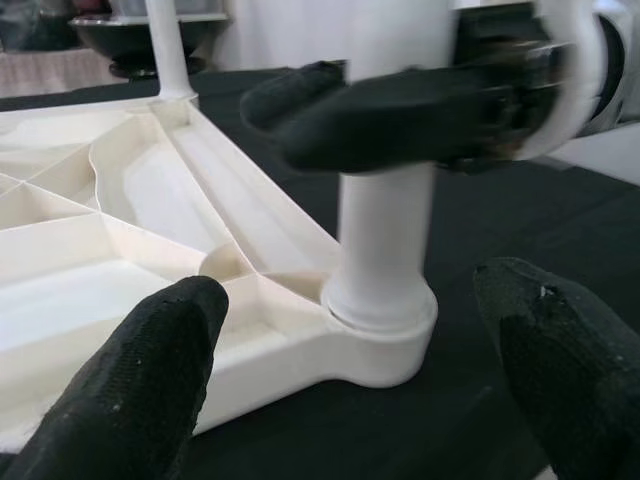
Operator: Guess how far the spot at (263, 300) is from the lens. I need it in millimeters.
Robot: 203mm
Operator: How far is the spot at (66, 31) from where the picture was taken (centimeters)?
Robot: 100.5cm
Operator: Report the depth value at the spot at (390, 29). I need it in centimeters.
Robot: 11.4cm
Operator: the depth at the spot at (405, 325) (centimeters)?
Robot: 17.9cm
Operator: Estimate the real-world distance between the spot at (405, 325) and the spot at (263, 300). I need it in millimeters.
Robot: 71mm
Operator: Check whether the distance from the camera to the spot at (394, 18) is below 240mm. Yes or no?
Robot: Yes
